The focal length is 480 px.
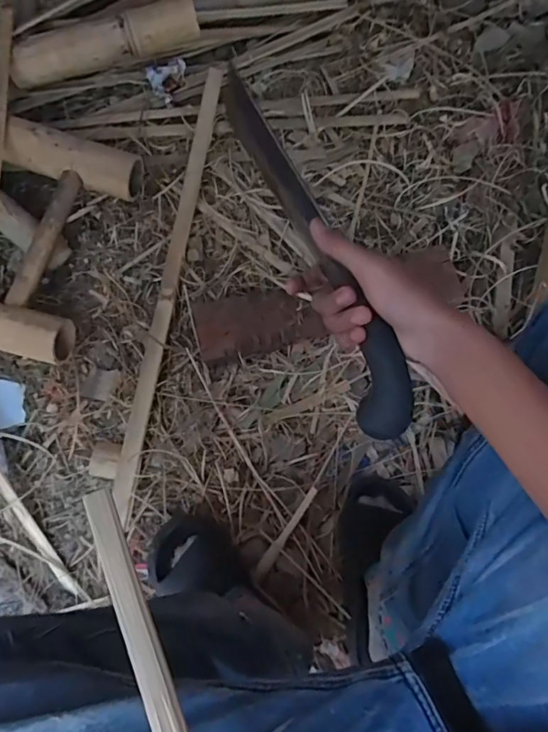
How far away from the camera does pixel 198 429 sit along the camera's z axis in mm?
848

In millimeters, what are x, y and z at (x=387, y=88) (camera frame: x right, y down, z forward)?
(241, -591, 1030)

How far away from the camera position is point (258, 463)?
840 millimetres

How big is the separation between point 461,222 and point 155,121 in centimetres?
66.2

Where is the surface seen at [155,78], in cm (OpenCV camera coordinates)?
(-25.0, -60.6, 102.1)

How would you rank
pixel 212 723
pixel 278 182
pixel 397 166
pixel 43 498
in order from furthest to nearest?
1. pixel 397 166
2. pixel 43 498
3. pixel 278 182
4. pixel 212 723

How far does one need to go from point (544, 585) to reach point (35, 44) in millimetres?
1148

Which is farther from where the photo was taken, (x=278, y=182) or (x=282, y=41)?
(x=282, y=41)

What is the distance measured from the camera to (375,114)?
1.009 meters

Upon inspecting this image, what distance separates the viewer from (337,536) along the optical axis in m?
0.780

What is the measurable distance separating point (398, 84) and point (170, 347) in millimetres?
745

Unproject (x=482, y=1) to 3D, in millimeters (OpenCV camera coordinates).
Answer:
(462, -809, 1073)

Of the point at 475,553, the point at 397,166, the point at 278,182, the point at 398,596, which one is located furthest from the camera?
the point at 397,166

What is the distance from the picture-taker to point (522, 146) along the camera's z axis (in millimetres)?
972

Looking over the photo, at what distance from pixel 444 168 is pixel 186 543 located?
2.795 ft

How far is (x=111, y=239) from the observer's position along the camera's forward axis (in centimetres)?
94.8

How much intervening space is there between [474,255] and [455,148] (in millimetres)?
234

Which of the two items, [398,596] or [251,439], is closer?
[398,596]

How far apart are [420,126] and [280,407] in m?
0.660

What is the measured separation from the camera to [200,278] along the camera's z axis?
909 millimetres

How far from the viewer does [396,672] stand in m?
0.392

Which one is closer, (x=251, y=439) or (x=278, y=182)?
(x=278, y=182)

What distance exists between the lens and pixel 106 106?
1.049 metres
